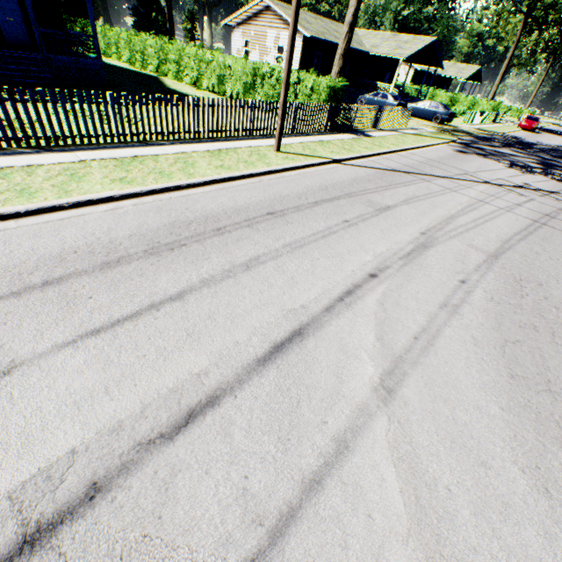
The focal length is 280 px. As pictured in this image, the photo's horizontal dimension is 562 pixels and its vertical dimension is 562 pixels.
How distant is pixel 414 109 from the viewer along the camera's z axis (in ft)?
88.2

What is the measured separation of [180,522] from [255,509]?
55 centimetres

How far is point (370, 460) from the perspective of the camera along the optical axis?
2.58m

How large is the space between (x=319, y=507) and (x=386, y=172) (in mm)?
10754

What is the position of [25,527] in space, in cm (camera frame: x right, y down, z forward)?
(-175, 169, 193)

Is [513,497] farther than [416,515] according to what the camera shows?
Yes

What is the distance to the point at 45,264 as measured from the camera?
395 cm

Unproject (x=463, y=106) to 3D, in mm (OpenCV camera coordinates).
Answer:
(24782, -23708, 38219)

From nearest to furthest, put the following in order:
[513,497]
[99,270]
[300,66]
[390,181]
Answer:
[513,497] → [99,270] → [390,181] → [300,66]

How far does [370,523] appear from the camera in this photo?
7.27 feet

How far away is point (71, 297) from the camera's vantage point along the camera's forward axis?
3561mm

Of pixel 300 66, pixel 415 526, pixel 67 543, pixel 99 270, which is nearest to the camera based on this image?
pixel 67 543

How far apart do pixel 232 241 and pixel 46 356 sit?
309cm

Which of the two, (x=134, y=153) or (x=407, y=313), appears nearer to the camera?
(x=407, y=313)

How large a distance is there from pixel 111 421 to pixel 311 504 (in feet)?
6.08

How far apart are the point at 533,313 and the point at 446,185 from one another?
23.0 ft

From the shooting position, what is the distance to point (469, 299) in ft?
15.9

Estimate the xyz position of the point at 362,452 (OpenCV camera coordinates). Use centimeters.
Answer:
(76, 160, 262)

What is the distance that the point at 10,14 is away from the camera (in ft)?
50.2

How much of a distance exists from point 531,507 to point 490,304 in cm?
314

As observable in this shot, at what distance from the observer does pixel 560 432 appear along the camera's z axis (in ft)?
10.2

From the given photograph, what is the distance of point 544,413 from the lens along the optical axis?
10.7 ft

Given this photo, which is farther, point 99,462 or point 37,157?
point 37,157
